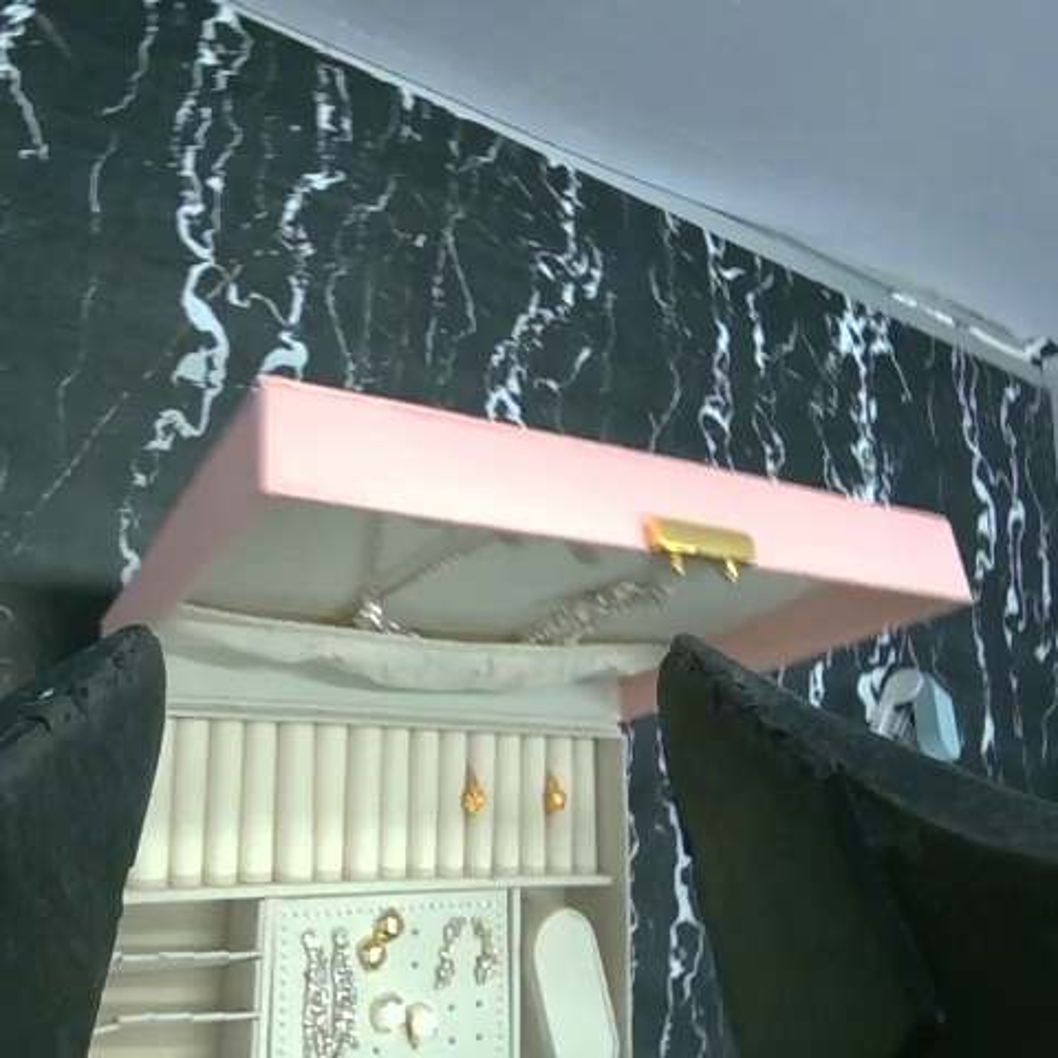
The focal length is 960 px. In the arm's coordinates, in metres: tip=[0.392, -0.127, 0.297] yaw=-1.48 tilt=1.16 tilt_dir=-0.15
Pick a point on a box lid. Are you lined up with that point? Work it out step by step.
Box lid: pixel (380, 516)
Where the gripper would land if lowered straight down: (83, 711)
Offset right in the image: about 0.018 m
Offset up in the image: about 0.033 m
Image right, in the arm's axes = (cos(yaw), sin(yaw)) = (cos(-1.48), sin(-1.48)) = (0.091, -0.996)
Image up, in the arm's axes = (-sin(yaw), cos(yaw)) = (0.996, 0.091)
Move = offset right * image right + offset up * image up = 0.018 * (0.091, -0.996) + 0.033 * (0.996, 0.091) = (0.035, -0.015) m
New position = tip + move = (0.392, -0.127) + (0.035, -0.015) = (0.427, -0.142) m
Length of the move = sqrt(0.035^2 + (-0.015)^2) = 0.038 m
Lined up (within 0.02 m)? 0.038 >= 0.02, so no
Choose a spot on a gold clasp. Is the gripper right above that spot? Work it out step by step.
Gold clasp: pixel (684, 541)
Where the gripper would land if lowered straight down: (83, 711)
Offset right in the image: about 0.098 m
Offset up in the image: about 0.035 m
Image right, in the arm's axes = (cos(yaw), sin(yaw)) = (cos(-1.48), sin(-1.48)) = (0.091, -0.996)
Image up, in the arm's axes = (-sin(yaw), cos(yaw)) = (0.996, 0.091)
Move = offset right * image right + offset up * image up = 0.098 * (0.091, -0.996) + 0.035 * (0.996, 0.091) = (0.044, -0.094) m
New position = tip + move = (0.392, -0.127) + (0.044, -0.094) = (0.436, -0.221) m
Length of the move = sqrt(0.044^2 + (-0.094)^2) = 0.104 m
Lined up (within 0.02 m)? 0.104 >= 0.02, so no
